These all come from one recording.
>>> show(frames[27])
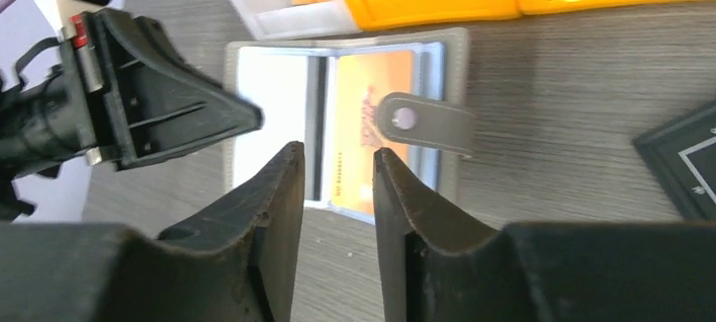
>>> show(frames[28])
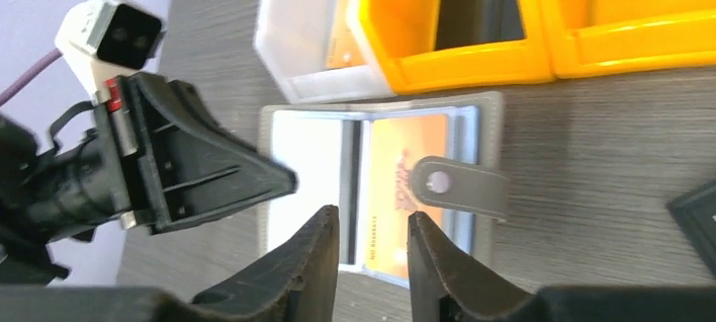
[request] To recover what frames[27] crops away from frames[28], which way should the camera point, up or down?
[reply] up
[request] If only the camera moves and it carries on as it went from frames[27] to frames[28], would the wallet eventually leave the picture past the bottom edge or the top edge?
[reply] the bottom edge
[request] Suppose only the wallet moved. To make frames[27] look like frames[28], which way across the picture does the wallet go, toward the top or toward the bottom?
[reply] toward the bottom
